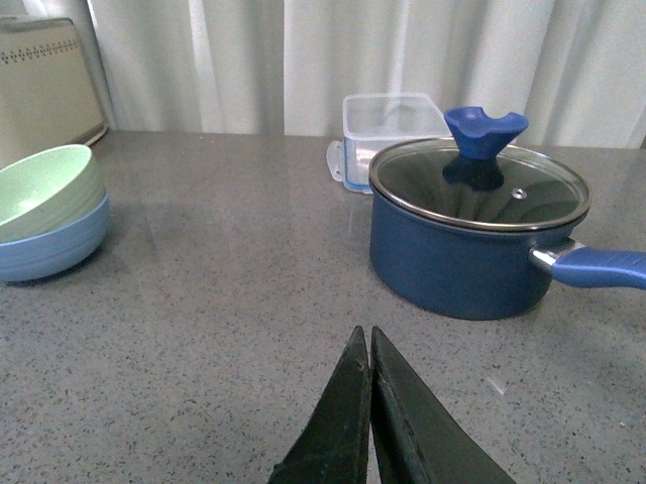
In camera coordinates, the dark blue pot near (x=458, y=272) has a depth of 11.1 inches.
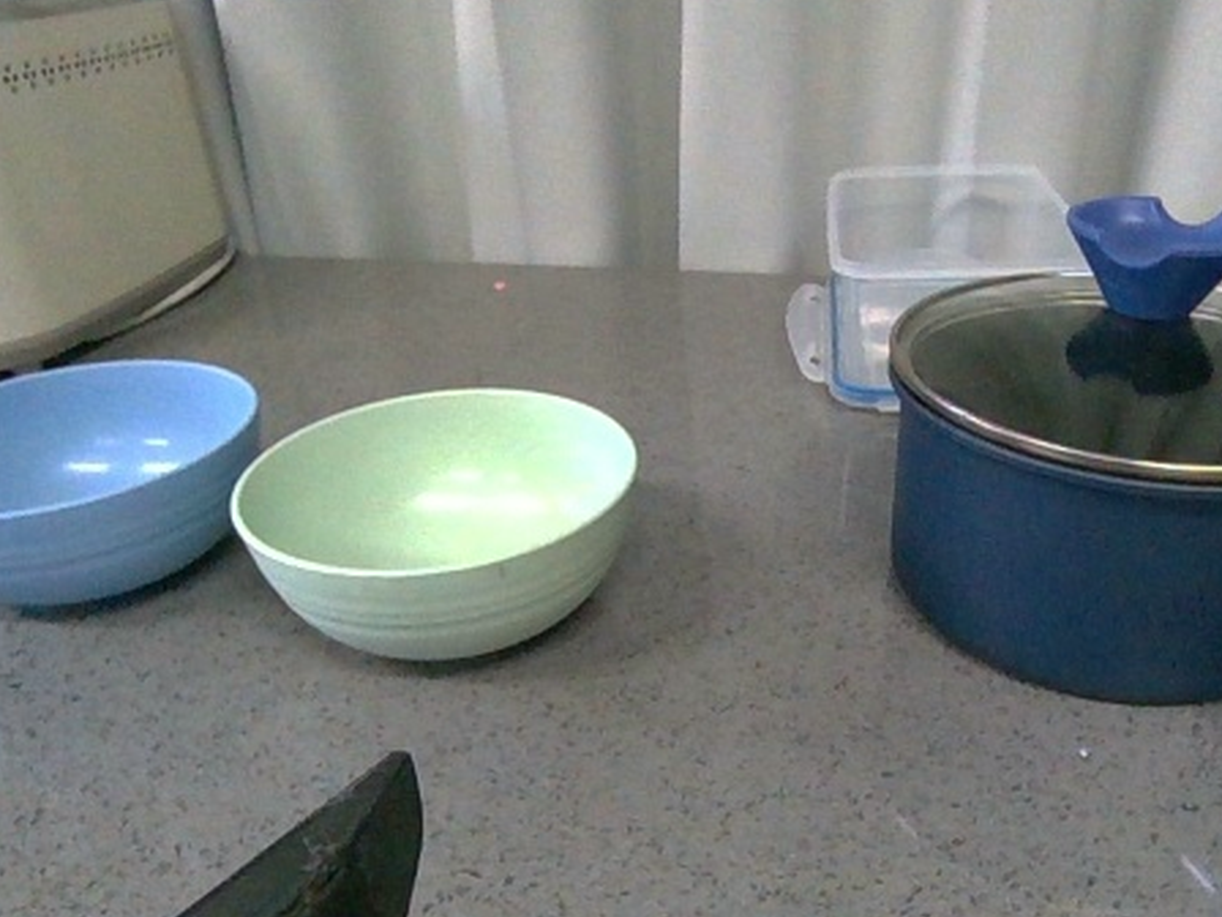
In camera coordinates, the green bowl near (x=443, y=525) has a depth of 16.5 inches.
